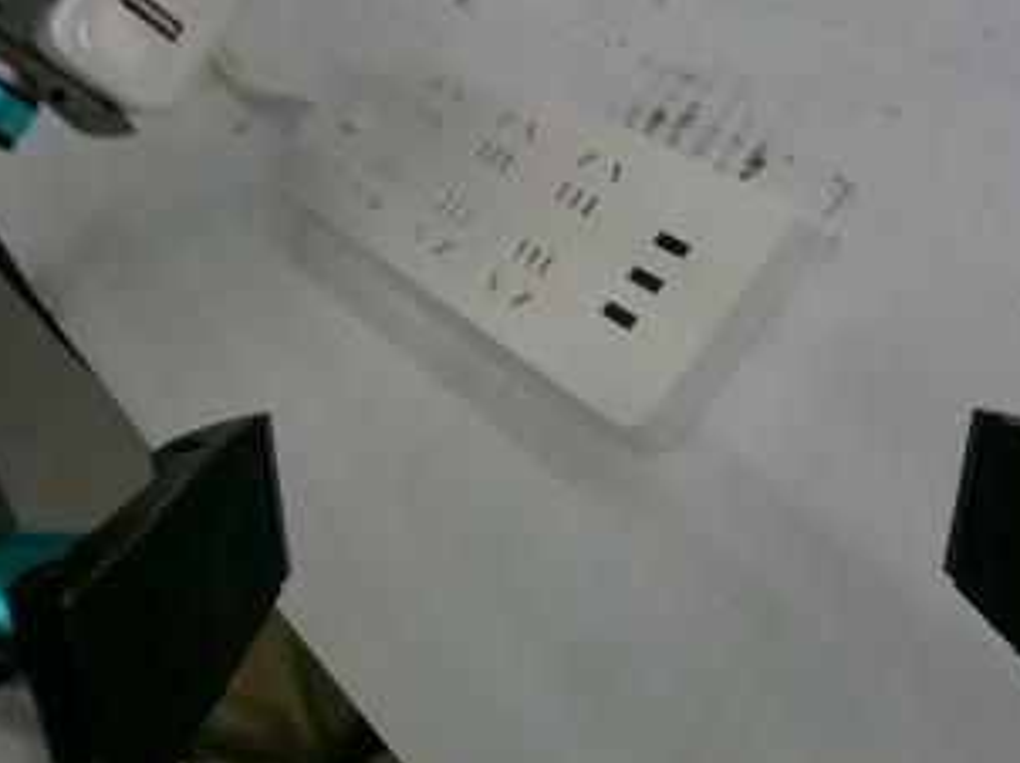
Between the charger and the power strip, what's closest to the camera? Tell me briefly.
The charger, it seems.
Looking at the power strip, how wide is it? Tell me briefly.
Around 8.6cm across.
